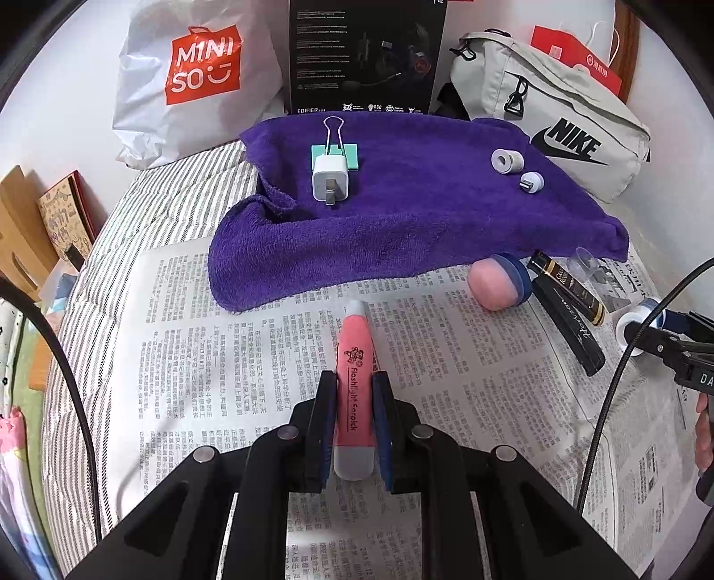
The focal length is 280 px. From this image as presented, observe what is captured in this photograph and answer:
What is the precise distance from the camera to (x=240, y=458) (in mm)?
72

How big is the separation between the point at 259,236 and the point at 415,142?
244 mm

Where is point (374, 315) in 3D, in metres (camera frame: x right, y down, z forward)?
(0.012, 0.003, 0.149)

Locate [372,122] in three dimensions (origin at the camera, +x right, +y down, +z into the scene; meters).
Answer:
(0.022, -0.210, 0.254)

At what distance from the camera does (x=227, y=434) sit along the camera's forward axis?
10.8cm

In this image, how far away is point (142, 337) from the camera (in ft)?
0.43

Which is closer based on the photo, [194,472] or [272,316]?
[194,472]

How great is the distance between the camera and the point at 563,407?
11.6 centimetres

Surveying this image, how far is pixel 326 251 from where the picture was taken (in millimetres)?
140

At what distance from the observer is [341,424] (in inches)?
4.24

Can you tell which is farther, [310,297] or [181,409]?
[310,297]

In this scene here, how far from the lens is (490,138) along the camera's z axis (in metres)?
0.28

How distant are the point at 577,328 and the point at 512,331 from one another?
0.05 meters

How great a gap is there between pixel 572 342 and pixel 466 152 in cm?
25.3

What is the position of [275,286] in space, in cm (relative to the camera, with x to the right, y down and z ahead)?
(-4.2, -1.3, 14.5)

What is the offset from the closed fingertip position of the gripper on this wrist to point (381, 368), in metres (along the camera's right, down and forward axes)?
(0.015, -0.006, 0.002)

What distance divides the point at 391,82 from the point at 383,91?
19mm

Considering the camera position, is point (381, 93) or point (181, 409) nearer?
point (181, 409)

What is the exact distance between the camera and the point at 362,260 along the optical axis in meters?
0.15

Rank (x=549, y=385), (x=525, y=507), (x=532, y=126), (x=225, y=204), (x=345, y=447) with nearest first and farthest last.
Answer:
(x=525, y=507) < (x=345, y=447) < (x=549, y=385) < (x=225, y=204) < (x=532, y=126)

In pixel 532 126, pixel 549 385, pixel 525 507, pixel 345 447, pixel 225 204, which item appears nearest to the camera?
pixel 525 507

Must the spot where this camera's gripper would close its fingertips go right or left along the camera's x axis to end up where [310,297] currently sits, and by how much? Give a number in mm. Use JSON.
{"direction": "left", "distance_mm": 23}

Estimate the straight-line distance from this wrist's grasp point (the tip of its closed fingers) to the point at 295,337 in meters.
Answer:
0.04

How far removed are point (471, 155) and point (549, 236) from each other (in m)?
0.17

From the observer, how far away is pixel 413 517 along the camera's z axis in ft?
0.29

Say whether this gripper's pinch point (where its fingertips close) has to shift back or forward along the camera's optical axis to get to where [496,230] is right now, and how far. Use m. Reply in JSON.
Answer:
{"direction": "forward", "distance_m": 0.019}

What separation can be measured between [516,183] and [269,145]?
261 mm
